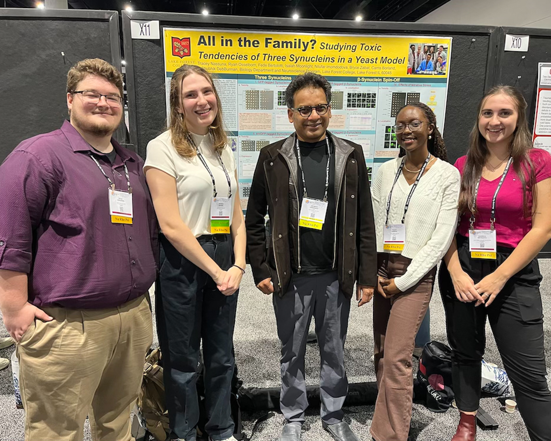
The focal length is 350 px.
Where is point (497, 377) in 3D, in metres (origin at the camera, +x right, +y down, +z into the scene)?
(1.38, 0.98, 2.18)

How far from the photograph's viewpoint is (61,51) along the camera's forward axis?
1905 millimetres

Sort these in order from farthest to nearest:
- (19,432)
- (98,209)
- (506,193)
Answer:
(19,432), (506,193), (98,209)

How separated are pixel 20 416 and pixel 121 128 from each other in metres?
1.74

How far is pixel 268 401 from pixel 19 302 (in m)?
1.45

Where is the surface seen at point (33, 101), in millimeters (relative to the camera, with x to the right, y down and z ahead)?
(-1350, -663, 1959)

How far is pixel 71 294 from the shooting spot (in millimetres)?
1199

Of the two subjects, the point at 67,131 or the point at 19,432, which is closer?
the point at 67,131

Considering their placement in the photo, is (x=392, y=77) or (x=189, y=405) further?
(x=392, y=77)

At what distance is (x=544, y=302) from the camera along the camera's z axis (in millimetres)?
3557

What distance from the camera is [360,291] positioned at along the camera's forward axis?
5.60 feet

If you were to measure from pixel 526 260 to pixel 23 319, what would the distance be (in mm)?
1951

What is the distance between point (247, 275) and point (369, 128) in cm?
265

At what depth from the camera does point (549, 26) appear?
4863mm

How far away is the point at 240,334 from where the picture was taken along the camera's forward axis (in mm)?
2996

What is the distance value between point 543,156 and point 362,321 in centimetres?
211

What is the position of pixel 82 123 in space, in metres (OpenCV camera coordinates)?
(-0.70, -0.35, 1.27)

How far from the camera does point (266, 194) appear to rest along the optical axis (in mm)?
1675

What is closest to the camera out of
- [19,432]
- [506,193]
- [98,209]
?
[98,209]

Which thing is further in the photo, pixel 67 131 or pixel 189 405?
pixel 189 405

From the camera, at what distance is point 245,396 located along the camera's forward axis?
81.4 inches

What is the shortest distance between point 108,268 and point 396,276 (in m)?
1.23

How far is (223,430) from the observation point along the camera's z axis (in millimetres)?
1746
